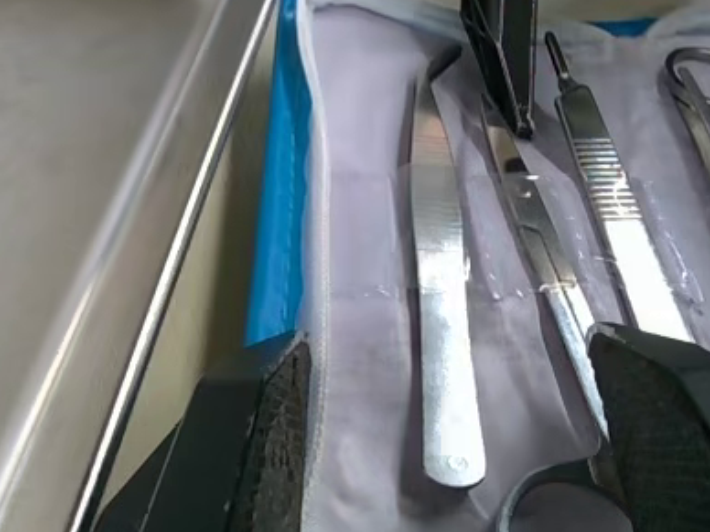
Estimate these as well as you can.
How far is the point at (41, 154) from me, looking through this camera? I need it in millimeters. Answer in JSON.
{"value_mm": 165}
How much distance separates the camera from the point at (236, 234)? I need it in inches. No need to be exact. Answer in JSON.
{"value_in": 6}
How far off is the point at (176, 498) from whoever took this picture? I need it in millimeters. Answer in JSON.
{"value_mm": 64}
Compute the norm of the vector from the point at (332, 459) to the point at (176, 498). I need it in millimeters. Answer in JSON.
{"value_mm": 41}
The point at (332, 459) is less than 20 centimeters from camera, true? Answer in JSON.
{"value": true}
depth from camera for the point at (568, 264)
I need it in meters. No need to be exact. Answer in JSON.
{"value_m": 0.12}
